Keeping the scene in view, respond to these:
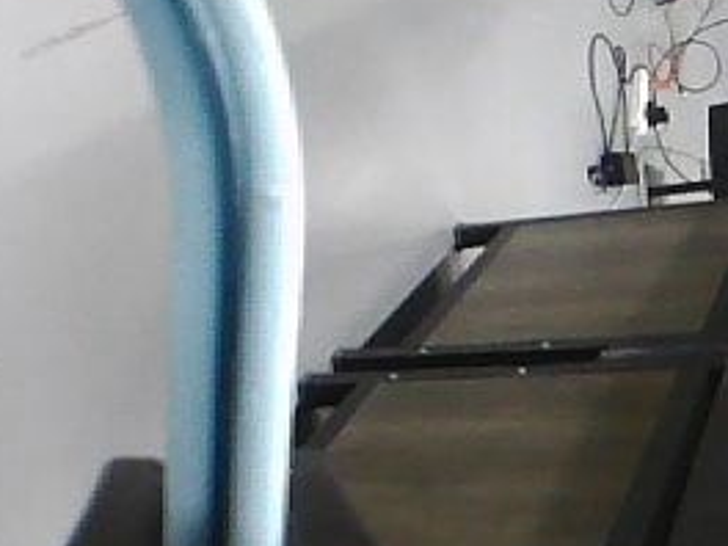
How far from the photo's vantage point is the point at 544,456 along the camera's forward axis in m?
1.74

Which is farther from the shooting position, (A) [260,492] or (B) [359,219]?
(B) [359,219]

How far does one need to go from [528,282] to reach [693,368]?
1.889 feet

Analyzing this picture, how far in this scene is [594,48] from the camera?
391.8cm

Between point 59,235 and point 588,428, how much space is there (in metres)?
0.72

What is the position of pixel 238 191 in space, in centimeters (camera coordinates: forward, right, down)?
(9.1, -0.8, -0.5)

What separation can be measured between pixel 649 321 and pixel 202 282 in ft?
6.86

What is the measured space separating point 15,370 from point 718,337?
1.00 meters

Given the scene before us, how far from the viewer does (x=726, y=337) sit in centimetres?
196.5

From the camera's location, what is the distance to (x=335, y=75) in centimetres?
233.3

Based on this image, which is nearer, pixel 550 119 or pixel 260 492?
pixel 260 492

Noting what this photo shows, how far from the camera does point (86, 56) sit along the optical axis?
1666mm

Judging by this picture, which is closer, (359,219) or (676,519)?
(676,519)

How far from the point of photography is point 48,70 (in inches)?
62.69

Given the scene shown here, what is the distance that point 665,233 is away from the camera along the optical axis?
250.8 centimetres

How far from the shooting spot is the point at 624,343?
2058 millimetres

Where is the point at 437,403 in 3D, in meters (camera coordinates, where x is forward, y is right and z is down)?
(1.969, 0.102, 0.186)
